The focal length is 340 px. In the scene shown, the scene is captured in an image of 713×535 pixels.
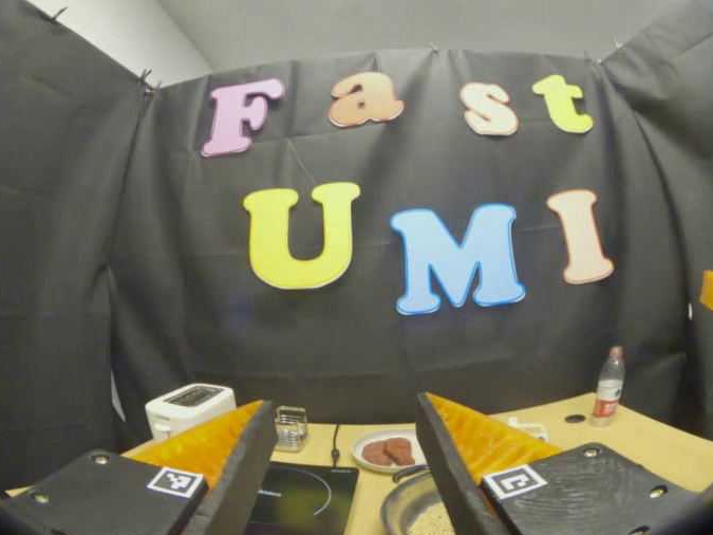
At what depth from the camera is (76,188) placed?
0.82 m

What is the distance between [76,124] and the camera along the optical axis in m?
0.79

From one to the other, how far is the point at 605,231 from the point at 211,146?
141.3 cm

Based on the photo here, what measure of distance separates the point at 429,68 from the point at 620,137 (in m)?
0.79

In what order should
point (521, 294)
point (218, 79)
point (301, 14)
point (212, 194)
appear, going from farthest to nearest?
point (301, 14)
point (218, 79)
point (212, 194)
point (521, 294)

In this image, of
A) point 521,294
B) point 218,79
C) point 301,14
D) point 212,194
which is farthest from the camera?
point 301,14

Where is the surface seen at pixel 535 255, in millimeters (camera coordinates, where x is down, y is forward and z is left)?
(-29, 916, -537)

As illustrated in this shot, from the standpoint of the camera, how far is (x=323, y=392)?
93.7 centimetres

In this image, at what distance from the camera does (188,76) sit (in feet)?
6.74

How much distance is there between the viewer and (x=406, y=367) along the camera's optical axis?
3.027 ft

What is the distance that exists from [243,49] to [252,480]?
3.25 m

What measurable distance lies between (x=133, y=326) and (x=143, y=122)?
95.5cm

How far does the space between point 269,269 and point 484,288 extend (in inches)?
24.79

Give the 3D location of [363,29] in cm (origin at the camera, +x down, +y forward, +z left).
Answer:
(-211.2, 203.4, -7.2)

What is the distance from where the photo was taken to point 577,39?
1640 millimetres

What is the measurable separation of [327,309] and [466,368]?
17.55 inches

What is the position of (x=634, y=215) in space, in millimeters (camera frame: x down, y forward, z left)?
(-159, 814, -911)

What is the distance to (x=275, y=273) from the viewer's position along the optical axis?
3.205ft

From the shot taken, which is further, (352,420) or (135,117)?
(135,117)

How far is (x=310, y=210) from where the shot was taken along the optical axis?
1.00 m

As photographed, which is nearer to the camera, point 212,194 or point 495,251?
point 495,251

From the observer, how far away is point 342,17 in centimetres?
191.8
